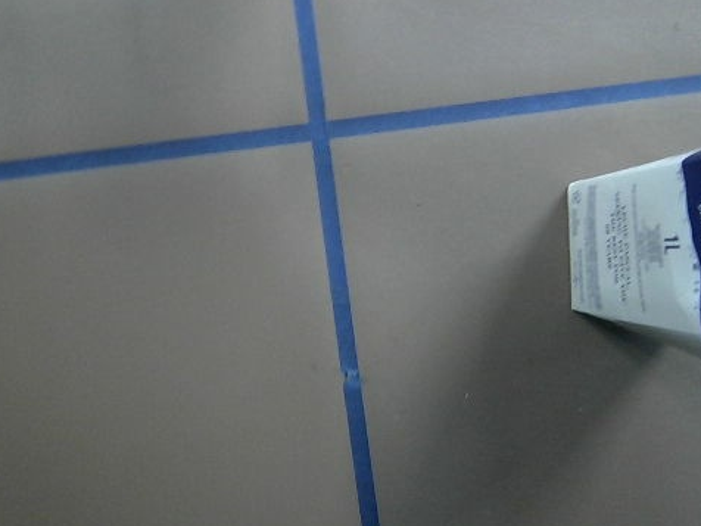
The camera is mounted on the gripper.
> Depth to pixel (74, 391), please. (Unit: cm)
~36.6 cm
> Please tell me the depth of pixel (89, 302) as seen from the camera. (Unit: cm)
~36.4 cm
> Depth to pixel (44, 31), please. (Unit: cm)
~35.5 cm
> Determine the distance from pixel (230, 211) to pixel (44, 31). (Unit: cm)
~13.6 cm
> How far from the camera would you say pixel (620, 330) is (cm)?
~38.6 cm
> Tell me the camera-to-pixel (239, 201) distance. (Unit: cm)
~36.7 cm
